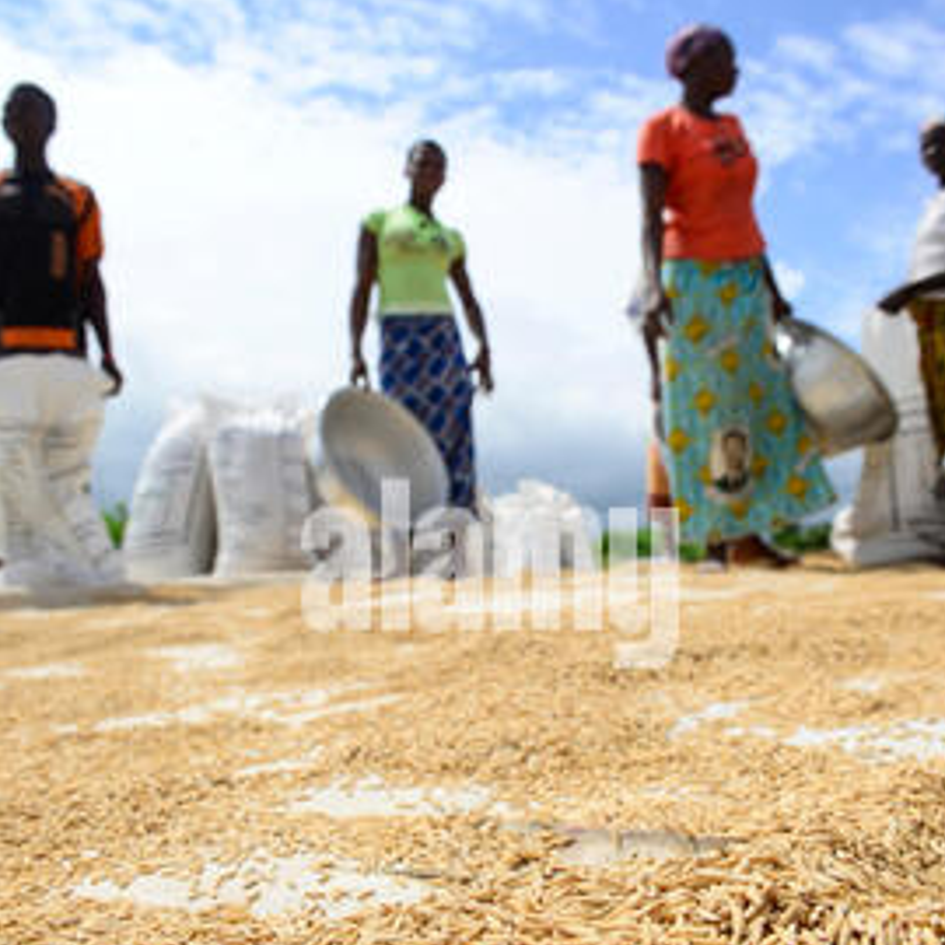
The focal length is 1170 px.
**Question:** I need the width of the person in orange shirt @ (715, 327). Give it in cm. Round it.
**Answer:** That'd be about 44 centimetres.

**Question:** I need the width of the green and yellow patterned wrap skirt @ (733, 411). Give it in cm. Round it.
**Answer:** That'd be about 41 centimetres.

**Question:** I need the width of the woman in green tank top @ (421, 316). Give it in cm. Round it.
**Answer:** That'd be about 50 centimetres.

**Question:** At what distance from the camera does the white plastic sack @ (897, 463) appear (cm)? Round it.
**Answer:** About 389 centimetres from the camera.

